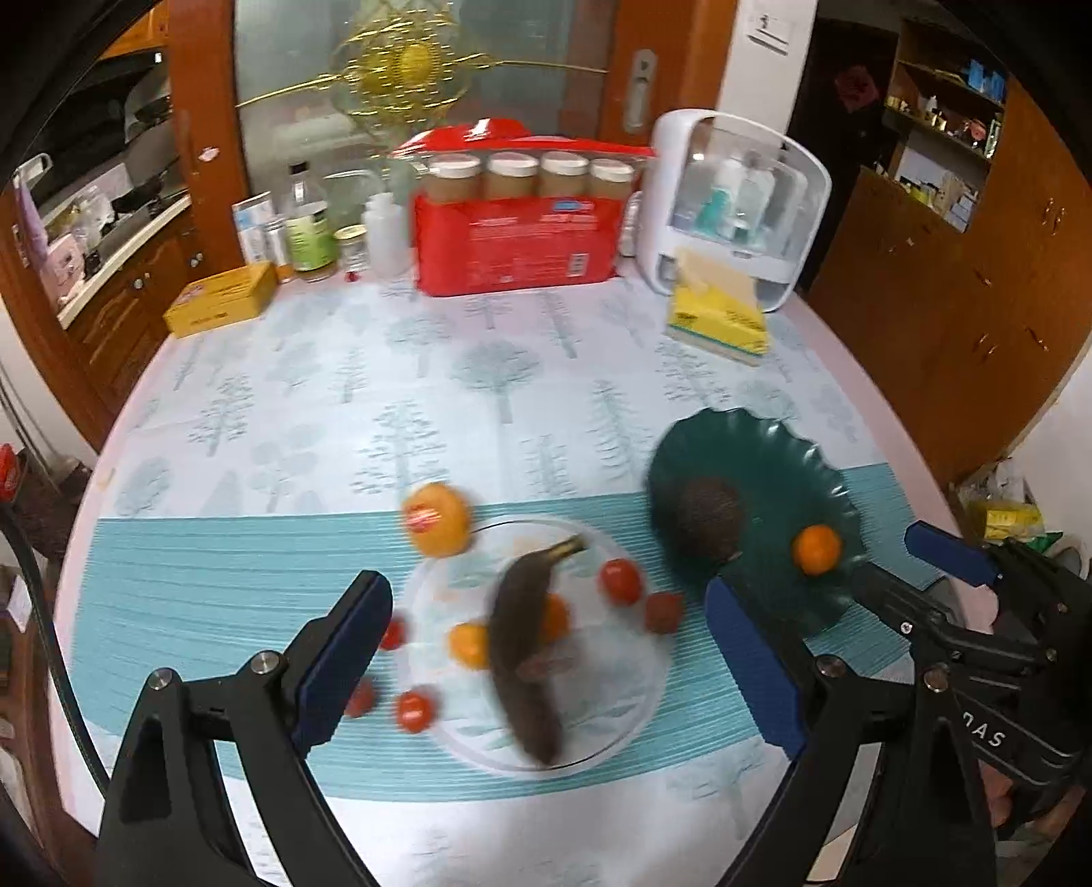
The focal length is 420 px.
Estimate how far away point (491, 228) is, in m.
0.448
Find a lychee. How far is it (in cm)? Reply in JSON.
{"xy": [663, 611], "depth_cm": 27.6}
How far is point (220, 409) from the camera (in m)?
0.380
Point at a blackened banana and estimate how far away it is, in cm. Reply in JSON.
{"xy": [523, 655], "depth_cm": 22.9}
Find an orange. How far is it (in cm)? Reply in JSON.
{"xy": [437, 518], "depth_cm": 28.2}
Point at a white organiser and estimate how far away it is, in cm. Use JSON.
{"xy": [736, 203], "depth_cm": 50.0}
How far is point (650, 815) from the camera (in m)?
0.206
